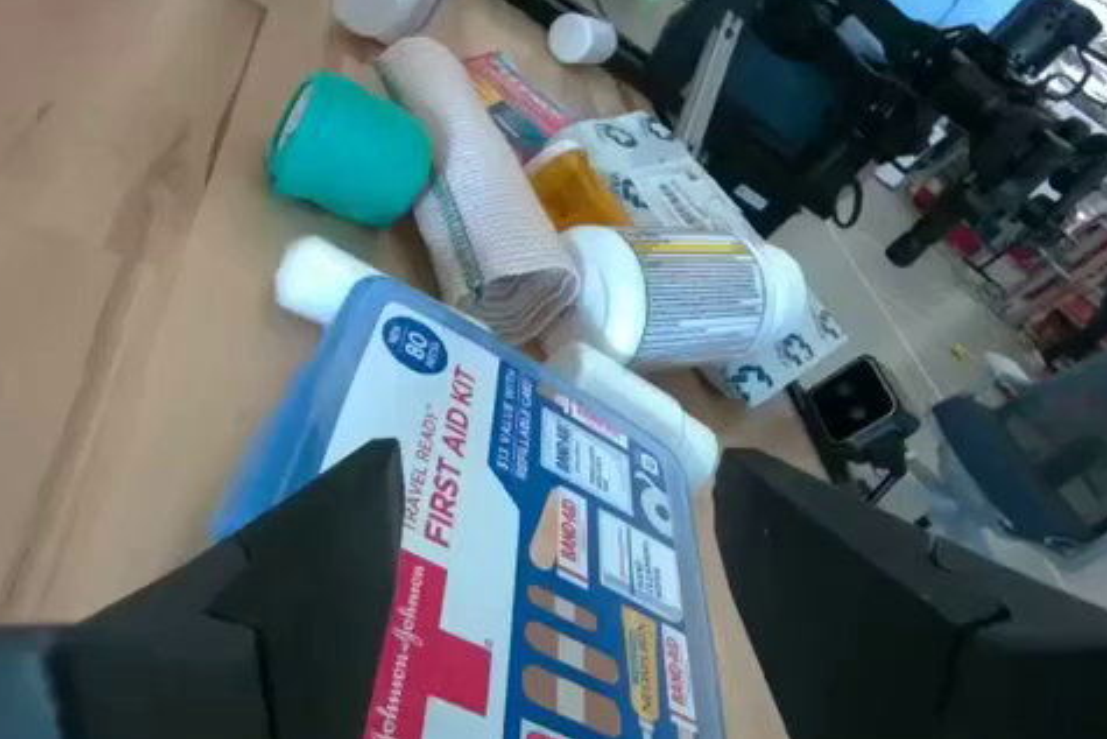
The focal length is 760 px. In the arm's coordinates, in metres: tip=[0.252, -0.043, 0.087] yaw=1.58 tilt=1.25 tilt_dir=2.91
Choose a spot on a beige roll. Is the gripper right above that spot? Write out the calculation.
Beige roll: pixel (509, 276)
Going straight down, the gripper lands at: (241, 732)
Gap right in the image ≈ 0.063 m
Gap up in the image ≈ 0.192 m
Image right, in the arm's axes = (cos(yaw), sin(yaw)) = (cos(1.58), sin(1.58)) = (-0.009, 1.000)
Image up, in the arm's axes = (-sin(yaw), cos(yaw)) = (-1.000, -0.009)
Move = gap right × image right + gap up × image up = 0.063 × (-0.009, 1.000) + 0.192 × (-1.000, -0.009) = (-0.193, 0.061) m
Target = tip + move = (0.252, -0.043) + (-0.193, 0.061) = (0.059, 0.018) m
Distance to move = √((-0.193)² + 0.061²) = 0.202 m
Lined up (within 0.02 m)? 0.202 ≥ 0.02, so no
